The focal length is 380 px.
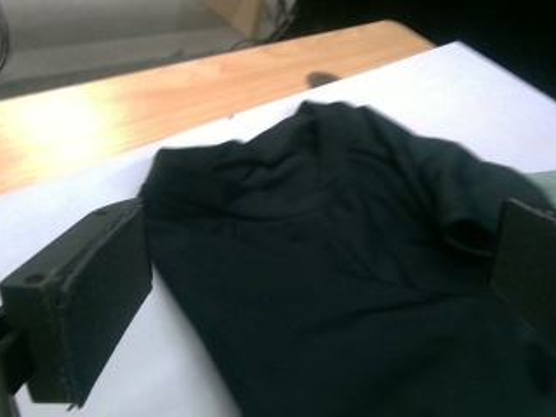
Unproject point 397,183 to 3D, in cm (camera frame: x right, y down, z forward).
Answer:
(8.2, -1.7, 25.9)

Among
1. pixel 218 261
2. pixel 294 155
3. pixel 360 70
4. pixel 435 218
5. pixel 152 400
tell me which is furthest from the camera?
pixel 360 70

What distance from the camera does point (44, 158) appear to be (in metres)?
0.236

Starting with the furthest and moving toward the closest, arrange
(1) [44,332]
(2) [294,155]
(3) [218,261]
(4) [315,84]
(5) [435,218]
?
1. (4) [315,84]
2. (2) [294,155]
3. (5) [435,218]
4. (3) [218,261]
5. (1) [44,332]

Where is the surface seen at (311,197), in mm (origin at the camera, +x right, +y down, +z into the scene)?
(21, -7, 231)

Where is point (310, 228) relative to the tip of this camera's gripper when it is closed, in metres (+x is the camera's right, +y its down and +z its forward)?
(0.008, 0.009, 0.101)

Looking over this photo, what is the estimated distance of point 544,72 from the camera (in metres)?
0.681

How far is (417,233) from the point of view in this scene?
0.765 feet

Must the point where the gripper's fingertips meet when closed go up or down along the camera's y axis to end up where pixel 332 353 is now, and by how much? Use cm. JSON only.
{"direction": "down", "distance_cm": 5.6}

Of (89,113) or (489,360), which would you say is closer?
(489,360)

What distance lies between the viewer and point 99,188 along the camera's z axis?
20.8 cm

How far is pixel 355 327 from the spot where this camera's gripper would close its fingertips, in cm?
7.5

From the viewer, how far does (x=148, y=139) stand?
0.271 m

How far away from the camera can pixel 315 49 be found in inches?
17.02

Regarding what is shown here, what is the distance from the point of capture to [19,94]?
4.037ft

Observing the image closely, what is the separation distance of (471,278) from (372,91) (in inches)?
8.56

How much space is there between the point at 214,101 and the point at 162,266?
18.6 cm

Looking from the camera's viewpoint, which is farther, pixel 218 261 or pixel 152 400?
pixel 218 261

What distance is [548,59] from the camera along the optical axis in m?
0.674

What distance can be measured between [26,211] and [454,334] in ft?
0.691

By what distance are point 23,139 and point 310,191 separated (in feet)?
0.615

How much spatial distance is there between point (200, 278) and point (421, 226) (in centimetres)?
14.2

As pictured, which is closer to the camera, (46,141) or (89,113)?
(46,141)

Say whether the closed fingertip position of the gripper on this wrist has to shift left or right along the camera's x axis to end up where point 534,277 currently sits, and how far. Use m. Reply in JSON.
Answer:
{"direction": "right", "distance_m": 0.046}

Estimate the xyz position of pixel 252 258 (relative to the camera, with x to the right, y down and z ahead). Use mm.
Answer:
(-12, 24, 185)

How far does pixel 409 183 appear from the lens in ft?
0.846

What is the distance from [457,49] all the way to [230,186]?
0.435m
